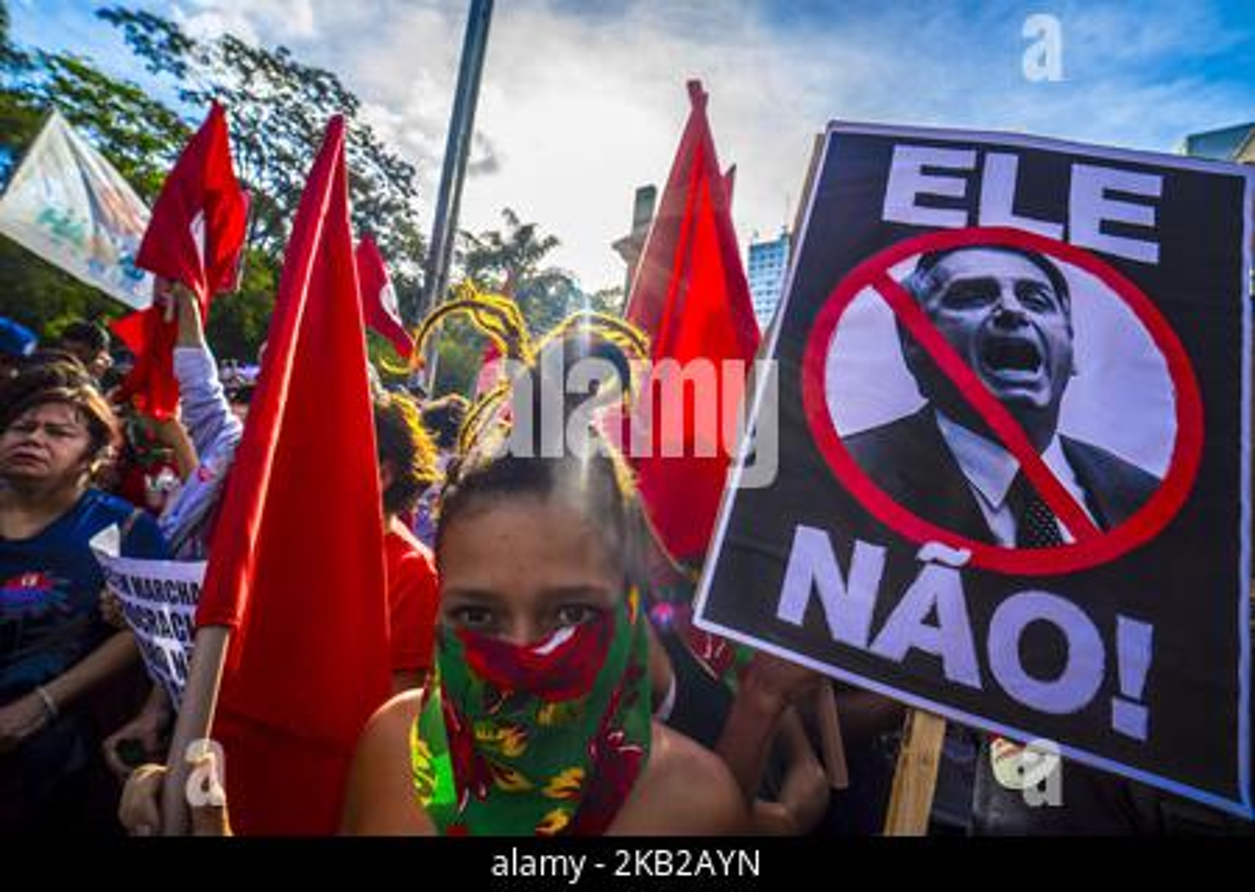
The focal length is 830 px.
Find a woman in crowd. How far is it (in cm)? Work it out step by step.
Pixel: (531, 670)
Edges: (497, 832), (626, 363)
Apparent size = sqrt((626 - 497)^2 + (832 - 363)^2) = 486 px
True size: about 46.8 cm
Distance from the camera = focal length * true size / apparent size = 830 * 46.8 / 486 = 79.9 cm
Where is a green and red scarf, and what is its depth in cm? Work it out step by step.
Pixel: (536, 728)
Edges: (419, 801), (645, 659)
Apparent size = sqrt((645 - 419)^2 + (801 - 659)^2) = 267 px
True size: about 25.6 cm
Distance from the camera = focal length * true size / apparent size = 830 * 25.6 / 267 = 79.6 cm
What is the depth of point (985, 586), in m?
0.824
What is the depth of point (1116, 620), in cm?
80.1
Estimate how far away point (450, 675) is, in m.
0.806
